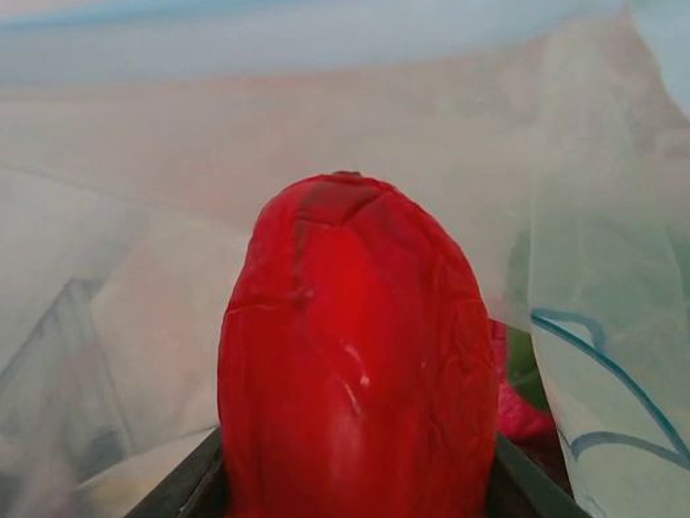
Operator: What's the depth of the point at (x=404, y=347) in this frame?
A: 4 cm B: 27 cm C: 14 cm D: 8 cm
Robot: D
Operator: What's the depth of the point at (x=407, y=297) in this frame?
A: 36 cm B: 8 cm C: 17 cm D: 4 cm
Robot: B
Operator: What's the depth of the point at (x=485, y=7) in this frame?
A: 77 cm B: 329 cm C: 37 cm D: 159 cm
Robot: C
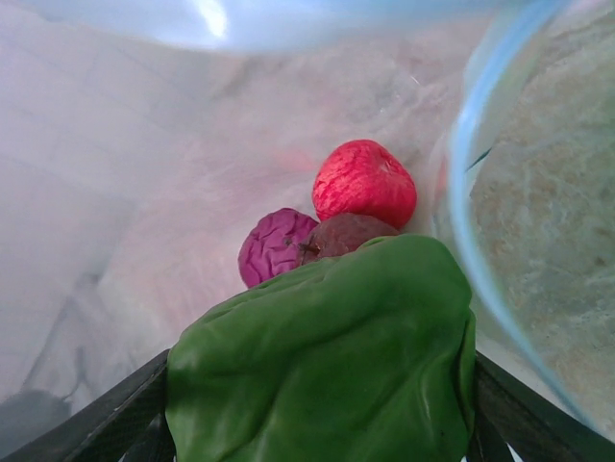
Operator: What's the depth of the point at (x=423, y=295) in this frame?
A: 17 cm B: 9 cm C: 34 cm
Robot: B
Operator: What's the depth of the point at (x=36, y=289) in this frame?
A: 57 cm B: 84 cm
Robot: A
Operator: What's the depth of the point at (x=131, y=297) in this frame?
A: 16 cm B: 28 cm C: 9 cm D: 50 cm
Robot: D
